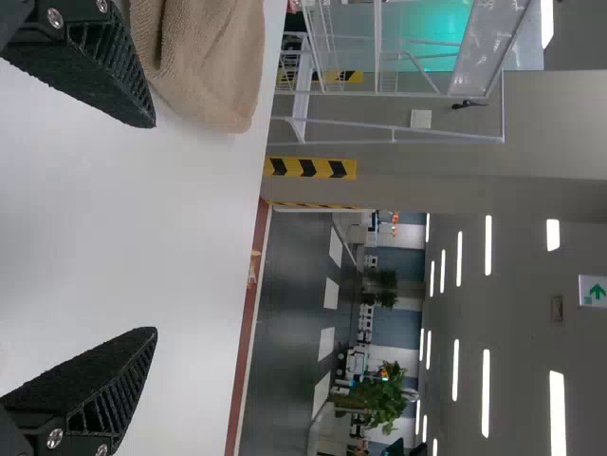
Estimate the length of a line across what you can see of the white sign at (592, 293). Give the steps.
Actual span ≈ 21.9 cm
Edges: (592, 275), (592, 306)
Span in pixels = 306 − 275 = 31 px
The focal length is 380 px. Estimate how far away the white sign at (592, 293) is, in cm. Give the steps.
Distance = focal length × actual span / span in pixels = 380 × 21.9 / 31 = 268.5 cm
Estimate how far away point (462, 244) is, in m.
8.114
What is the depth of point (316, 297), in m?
5.809
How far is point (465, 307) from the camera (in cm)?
744.2
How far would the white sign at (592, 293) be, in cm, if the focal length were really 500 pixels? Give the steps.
Distance = focal length × actual span / span in pixels = 500 × 21.9 / 31 = 353.2 cm
